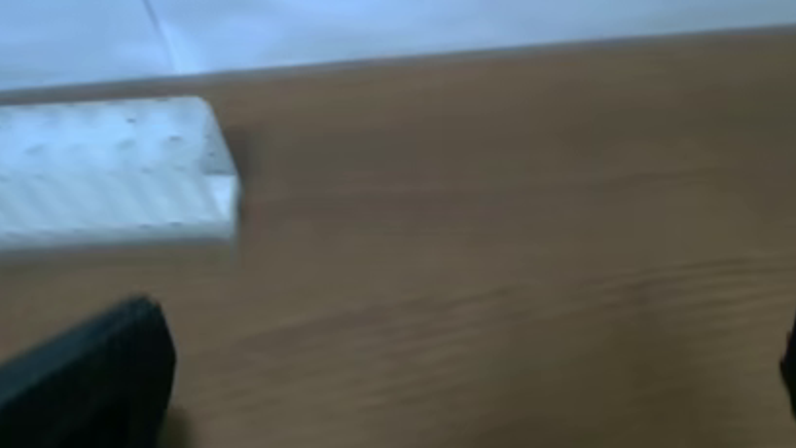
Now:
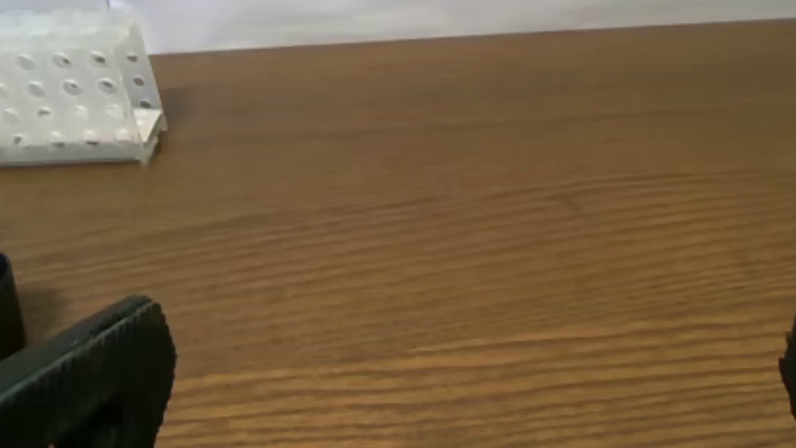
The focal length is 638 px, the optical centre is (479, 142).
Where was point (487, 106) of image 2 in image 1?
[552, 158]
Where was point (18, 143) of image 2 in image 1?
[107, 225]
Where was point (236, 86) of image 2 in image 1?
[299, 125]
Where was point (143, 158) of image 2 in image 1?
[226, 236]
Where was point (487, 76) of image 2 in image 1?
[549, 113]
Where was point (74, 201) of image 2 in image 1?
[172, 292]
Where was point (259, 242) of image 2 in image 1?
[354, 349]
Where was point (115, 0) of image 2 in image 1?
[170, 32]
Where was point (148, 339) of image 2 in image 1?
on the gripper
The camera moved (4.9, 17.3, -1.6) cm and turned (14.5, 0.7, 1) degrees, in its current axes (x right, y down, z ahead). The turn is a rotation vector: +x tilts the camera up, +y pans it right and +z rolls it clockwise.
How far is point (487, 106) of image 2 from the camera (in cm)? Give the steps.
In image 1: (552, 158)
Lens distortion: small
With the camera's turn undone = (552, 158) rotated by (-14.5, -0.7, -1) degrees = (549, 323)
Disparity in y = 323 - 106 = 217 px
Pixels from centre = 323 - 142 = 181 px
Depth = (focal length * move down - pixels from centre * move ahead) / disparity = (638 * 17.3 - 181 * (-1.6)) / 217 = (11037.4 - (-289.6)) / 217 = 11327 / 217 = 52.2 cm
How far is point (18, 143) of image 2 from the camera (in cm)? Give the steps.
In image 1: (107, 225)
Lens distortion: small
With the camera's turn undone = (107, 225) rotated by (-14.5, -0.7, -1) degrees = (73, 407)
Disparity in y = 407 - 143 = 264 px
Pixels from centre = 407 - 142 = 265 px
Depth = (focal length * move down - pixels from centre * move ahead) / disparity = (638 * 17.3 - 265 * (-1.6)) / 264 = (11037.4 - (-424)) / 264 = 11461.4 / 264 = 43.4 cm
